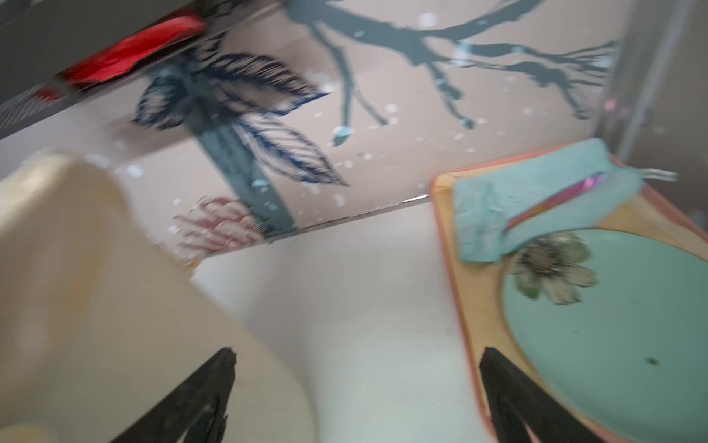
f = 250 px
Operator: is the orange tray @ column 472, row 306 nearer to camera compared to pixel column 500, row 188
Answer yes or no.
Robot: yes
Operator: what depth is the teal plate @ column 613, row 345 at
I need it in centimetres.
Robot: roughly 23.2 centimetres
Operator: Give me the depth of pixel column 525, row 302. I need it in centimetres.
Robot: roughly 27.7 centimetres
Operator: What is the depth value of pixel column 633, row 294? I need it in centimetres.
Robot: roughly 25.2 centimetres
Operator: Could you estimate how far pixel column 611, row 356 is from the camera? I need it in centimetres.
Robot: roughly 22.7 centimetres
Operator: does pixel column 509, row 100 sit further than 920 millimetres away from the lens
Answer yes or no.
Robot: no
